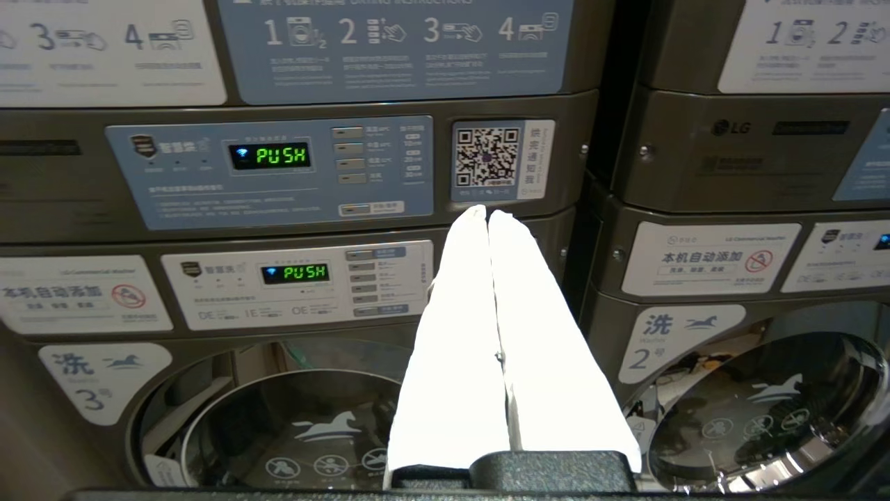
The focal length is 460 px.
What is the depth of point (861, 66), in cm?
42.8
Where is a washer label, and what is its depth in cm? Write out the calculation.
Position in the image: (712, 259)
Edges: (630, 259), (784, 260)
Size in the image = sqrt((784 - 630)^2 + (260 - 259)^2) = 154 px
Real size: about 19.4 cm
Depth = focal length * real size / size in the image = 460 * 19.4 / 154 = 57.9 cm
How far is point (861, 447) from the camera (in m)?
0.876
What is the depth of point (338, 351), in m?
0.576
